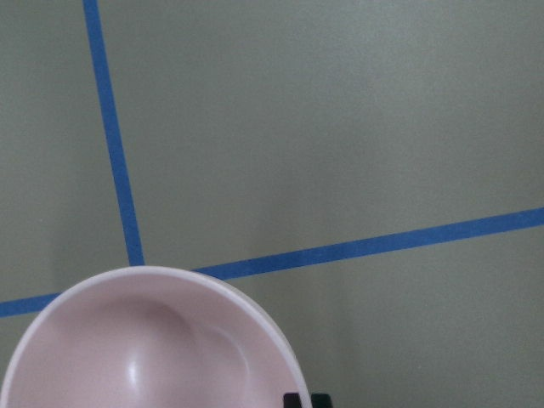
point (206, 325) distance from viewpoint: 19 cm
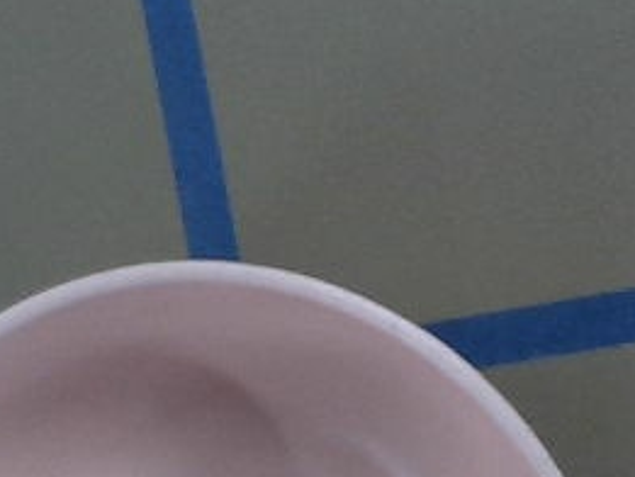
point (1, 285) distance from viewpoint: 23 cm
